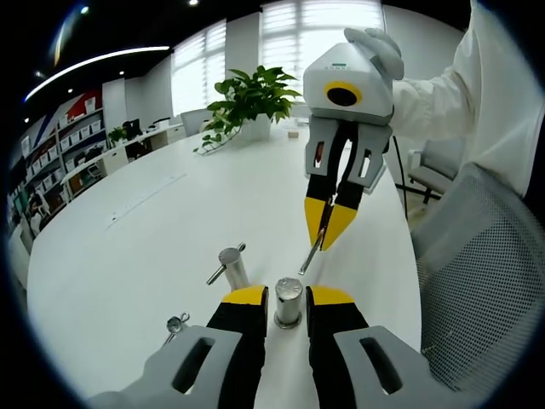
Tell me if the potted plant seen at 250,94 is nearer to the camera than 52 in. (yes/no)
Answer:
yes
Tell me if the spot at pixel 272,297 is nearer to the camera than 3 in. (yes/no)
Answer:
no
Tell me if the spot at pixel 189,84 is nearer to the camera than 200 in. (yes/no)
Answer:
yes
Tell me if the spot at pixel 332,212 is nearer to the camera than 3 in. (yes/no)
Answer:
no
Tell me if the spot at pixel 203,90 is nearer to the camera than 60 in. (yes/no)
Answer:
no
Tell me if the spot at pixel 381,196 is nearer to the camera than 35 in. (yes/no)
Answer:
yes
